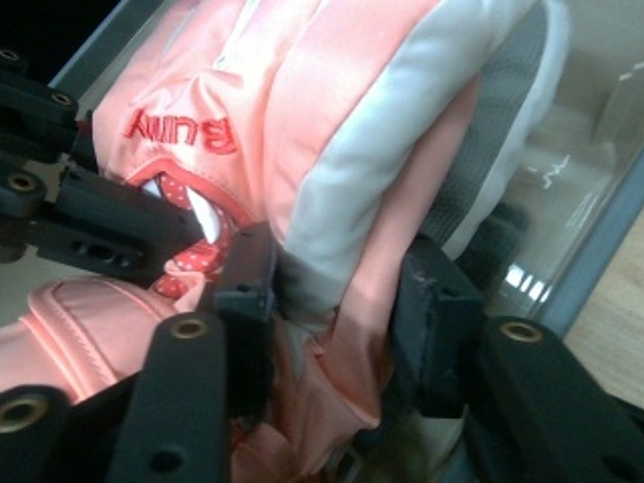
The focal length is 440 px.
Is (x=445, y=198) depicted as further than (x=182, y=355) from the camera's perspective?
Yes

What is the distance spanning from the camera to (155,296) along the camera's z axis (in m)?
0.096

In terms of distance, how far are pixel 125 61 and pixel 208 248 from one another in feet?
0.426

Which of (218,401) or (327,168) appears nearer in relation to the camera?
(218,401)

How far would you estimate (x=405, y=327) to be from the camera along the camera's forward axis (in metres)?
0.083

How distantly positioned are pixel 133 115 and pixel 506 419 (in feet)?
0.294

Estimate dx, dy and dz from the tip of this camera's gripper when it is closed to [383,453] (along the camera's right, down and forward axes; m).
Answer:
(0.020, 0.060, 0.026)

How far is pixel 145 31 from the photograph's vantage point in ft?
0.601

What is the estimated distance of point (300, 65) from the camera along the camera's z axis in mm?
77

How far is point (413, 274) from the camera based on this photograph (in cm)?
8.1

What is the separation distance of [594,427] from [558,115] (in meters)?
0.171

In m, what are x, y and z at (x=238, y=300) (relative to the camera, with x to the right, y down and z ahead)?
(-0.014, 0.010, 0.069)

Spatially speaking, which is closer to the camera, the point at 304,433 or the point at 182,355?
the point at 182,355

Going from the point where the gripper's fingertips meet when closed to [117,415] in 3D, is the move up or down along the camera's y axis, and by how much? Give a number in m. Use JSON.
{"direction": "down", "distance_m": 0.018}

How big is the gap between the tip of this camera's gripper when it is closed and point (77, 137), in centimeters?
8.2

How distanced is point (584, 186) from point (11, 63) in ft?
0.661

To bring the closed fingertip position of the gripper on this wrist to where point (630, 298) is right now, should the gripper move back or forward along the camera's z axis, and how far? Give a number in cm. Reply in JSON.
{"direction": "forward", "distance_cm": 4.3}

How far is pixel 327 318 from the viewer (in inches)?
3.58

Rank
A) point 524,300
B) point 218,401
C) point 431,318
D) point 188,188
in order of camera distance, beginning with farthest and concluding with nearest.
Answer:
point 524,300 → point 188,188 → point 431,318 → point 218,401

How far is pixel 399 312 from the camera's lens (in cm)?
8.6

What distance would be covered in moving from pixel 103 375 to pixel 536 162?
17.5 centimetres

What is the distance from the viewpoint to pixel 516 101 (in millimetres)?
96

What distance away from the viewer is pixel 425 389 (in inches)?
2.93

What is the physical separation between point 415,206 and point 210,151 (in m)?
0.044

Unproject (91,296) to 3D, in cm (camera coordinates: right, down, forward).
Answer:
(-5.0, 1.2, 9.1)

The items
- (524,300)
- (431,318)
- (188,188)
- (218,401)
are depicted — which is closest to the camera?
(218,401)

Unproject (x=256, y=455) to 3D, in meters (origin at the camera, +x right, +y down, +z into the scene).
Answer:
(-0.012, 0.038, 0.076)
